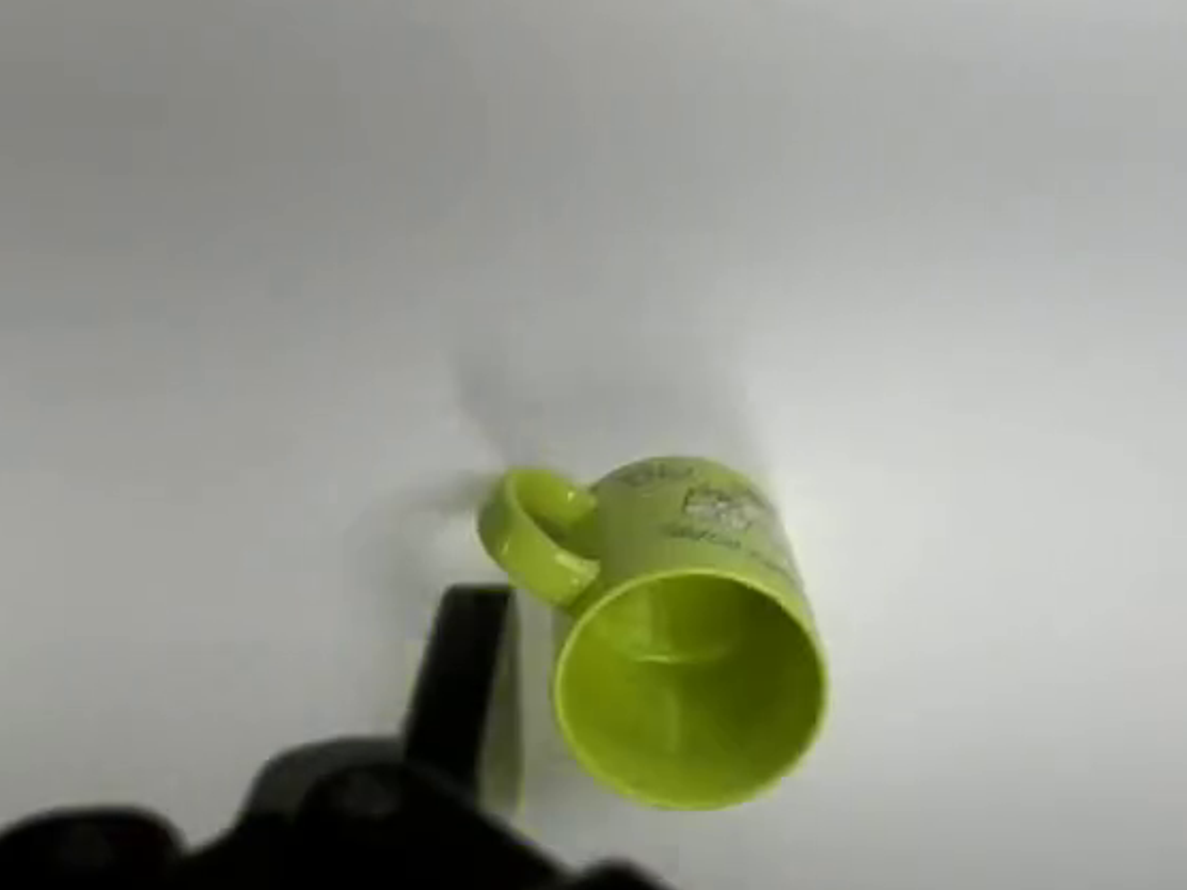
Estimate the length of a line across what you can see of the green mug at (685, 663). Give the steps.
Physical size ≈ 11.7 cm
Endpoints: (608, 476), (742, 800)
Apparent size = √((742 − 608)² + (800 − 476)²) = 351 px
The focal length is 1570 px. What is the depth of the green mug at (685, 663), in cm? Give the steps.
Depth = focal length × physical size / apparent size = 1570 × 11.7 / 351 = 52.3 cm
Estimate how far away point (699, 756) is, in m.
0.513
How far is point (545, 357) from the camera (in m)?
0.533
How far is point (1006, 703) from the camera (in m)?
0.595
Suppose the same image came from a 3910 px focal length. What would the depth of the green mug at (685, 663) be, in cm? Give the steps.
Depth = focal length × physical size / apparent size = 3910 × 11.7 / 351 = 130.3 cm
